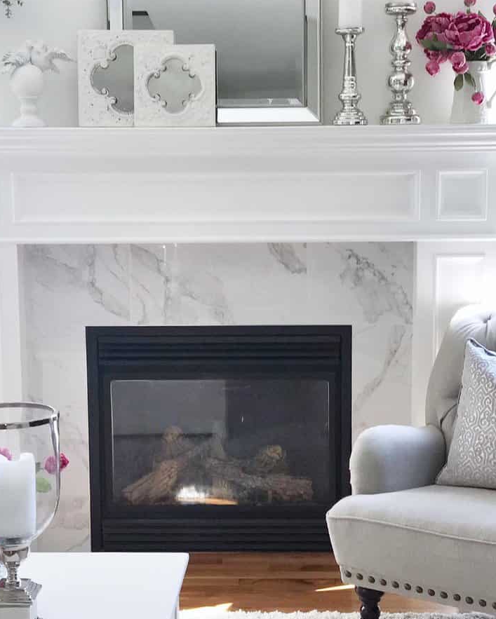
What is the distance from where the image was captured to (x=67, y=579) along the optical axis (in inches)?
69.7

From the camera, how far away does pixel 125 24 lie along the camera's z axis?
301 centimetres

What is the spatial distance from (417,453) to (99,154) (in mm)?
1359

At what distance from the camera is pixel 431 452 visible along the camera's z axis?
260 cm

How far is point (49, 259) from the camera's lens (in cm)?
316

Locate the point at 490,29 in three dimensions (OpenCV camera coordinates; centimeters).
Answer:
(76, -88, 285)

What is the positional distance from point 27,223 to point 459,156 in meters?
1.42

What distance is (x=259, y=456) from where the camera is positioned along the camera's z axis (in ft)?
10.8

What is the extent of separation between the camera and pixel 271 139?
2.86 meters

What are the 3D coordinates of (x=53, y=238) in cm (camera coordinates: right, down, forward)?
(-64, -23, 297)

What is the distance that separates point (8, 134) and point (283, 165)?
0.88 m

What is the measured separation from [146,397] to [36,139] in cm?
99

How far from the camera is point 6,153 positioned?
2899 mm

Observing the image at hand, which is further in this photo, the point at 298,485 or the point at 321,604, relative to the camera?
the point at 298,485

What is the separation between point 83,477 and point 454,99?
5.92 ft

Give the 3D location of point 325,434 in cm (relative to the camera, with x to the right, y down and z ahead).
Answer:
(28, 45, 325)

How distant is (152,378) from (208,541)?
2.02 ft

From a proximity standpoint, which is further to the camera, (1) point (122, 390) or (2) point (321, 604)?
(1) point (122, 390)

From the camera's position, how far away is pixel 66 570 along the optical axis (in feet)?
5.95

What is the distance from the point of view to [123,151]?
9.49ft
